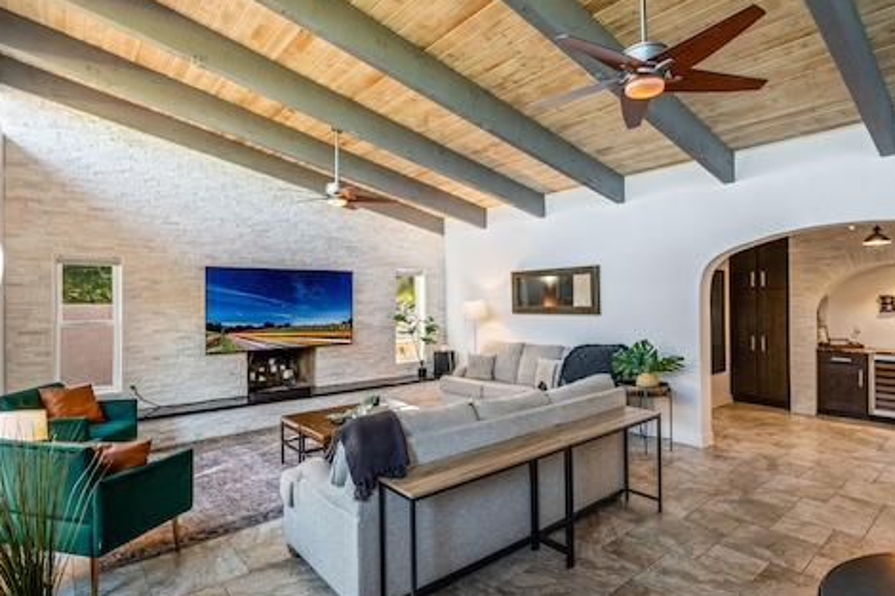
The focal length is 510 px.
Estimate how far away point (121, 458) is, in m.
2.85
